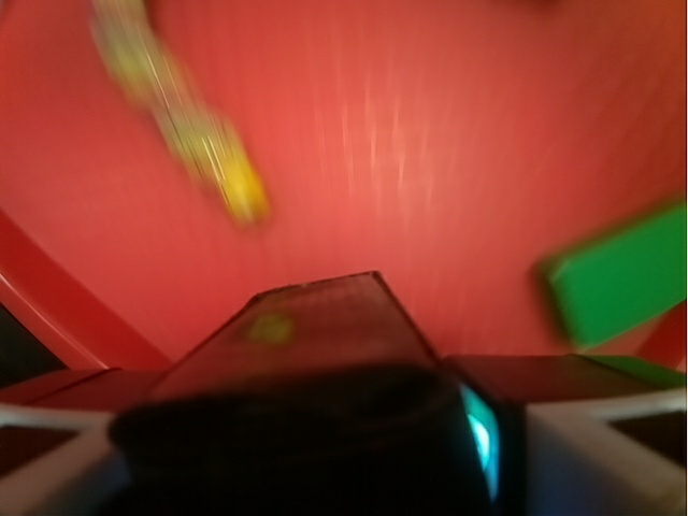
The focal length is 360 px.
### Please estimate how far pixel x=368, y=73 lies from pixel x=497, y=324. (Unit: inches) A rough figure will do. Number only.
4

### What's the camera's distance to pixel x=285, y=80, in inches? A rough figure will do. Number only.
5

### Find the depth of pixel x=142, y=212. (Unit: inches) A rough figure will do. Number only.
5

